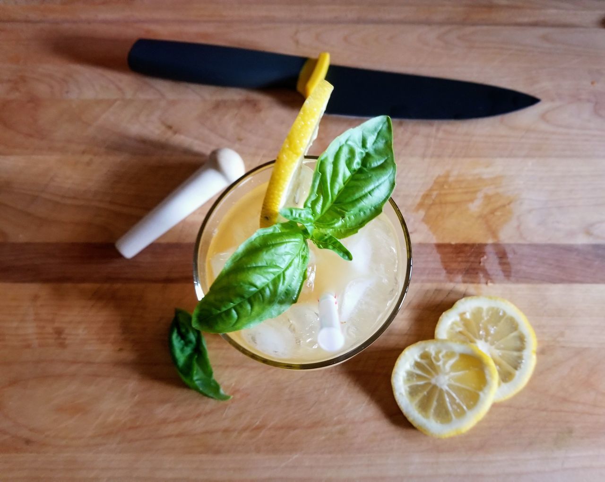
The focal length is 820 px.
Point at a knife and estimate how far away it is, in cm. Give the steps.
Location: (343, 78)
Endpoints: (128, 54), (533, 102)
Apparent size = √((533 - 128)² + (102 - 54)²) = 408 px
True size ≈ 20.6 cm
Depth = focal length · true size / apparent size = 820 · 20.6 / 408 = 41.4 cm
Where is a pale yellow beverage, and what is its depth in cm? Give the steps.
Location: (325, 274)
Endpoints: (198, 252), (401, 302)
Apparent size = √((401 - 198)² + (302 - 252)²) = 209 px
True size ≈ 9.3 cm
Depth = focal length · true size / apparent size = 820 · 9.3 / 209 = 36.5 cm
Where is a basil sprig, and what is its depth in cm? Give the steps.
Location: (286, 246)
Endpoints: (179, 372), (390, 120)
Apparent size = √((390 - 179)² + (372 - 120)²) = 329 px
True size ≈ 13.2 cm
Depth = focal length · true size / apparent size = 820 · 13.2 / 329 = 32.9 cm
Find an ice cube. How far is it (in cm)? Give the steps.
Location: (271, 338)
Endpoints: (242, 330), (295, 346)
Apparent size = √((295 - 242)² + (346 - 330)²) = 55 px
True size ≈ 2.4 cm
Depth = focal length · true size / apparent size = 820 · 2.4 / 55 = 35.8 cm
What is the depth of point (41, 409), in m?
0.40
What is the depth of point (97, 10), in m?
0.43
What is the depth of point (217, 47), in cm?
41.5
